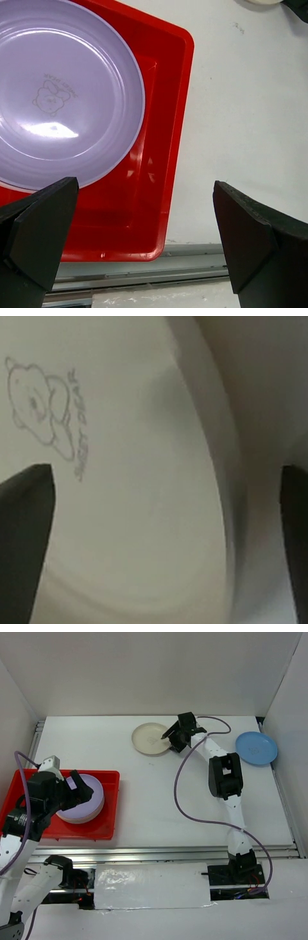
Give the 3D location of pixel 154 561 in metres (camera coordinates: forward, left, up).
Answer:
(0.208, 0.000, -0.032)

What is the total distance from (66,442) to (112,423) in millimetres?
31

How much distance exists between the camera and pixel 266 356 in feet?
0.445

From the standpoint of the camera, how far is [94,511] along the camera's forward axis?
0.220m

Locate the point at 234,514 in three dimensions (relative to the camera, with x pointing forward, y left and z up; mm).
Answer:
(140, -19, -11)

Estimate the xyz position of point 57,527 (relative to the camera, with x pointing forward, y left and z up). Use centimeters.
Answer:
(24.7, 4.0, -2.4)

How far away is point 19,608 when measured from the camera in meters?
0.127

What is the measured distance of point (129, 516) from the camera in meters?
0.206

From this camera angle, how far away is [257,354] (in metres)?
0.137

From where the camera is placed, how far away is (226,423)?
13.5 cm

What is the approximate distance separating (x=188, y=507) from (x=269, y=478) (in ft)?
0.115

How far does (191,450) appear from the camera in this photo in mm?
167

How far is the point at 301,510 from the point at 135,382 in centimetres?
6.9

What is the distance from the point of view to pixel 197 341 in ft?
0.426

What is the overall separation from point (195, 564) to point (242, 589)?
0.058ft

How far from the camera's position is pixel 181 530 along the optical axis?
7.43 inches
